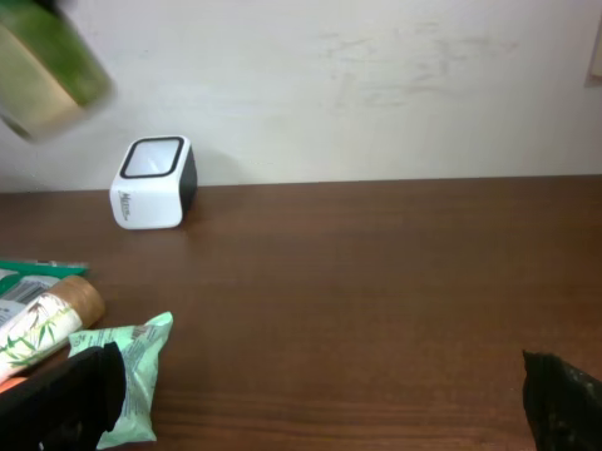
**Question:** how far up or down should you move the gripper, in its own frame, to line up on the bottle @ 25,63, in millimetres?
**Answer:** For the arm to point straight at the bottle @ 25,63, its up/down shift in the gripper frame is 60mm up.

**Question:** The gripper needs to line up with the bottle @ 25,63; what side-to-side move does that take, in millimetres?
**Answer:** The off-center distance of the bottle @ 25,63 from the gripper centerline is 156mm to the left.

